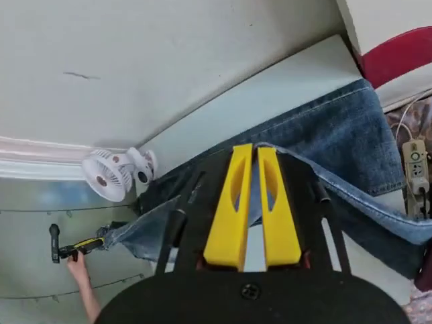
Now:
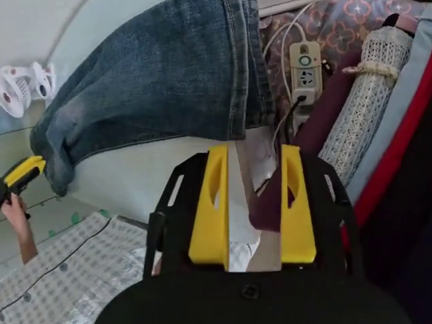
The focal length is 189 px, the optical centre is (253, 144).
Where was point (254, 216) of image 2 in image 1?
[418, 282]
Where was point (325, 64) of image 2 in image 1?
[427, 156]
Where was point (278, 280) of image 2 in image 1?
on the gripper
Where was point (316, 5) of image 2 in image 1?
[414, 105]
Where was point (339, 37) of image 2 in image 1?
out of view
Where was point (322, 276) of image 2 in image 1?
on the gripper
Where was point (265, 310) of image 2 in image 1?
on the gripper
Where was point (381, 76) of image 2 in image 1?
out of view
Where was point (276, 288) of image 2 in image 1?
on the gripper
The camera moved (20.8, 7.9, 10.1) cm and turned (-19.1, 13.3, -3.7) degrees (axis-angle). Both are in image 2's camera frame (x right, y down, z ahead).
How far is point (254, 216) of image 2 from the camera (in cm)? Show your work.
Match in image 1: (418, 282)
Lens distortion: too large to triangulate
Depth ~ 22.0 cm
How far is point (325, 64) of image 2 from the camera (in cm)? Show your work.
Match in image 1: (427, 156)
Lens distortion: too large to triangulate
Depth ~ 35.3 cm
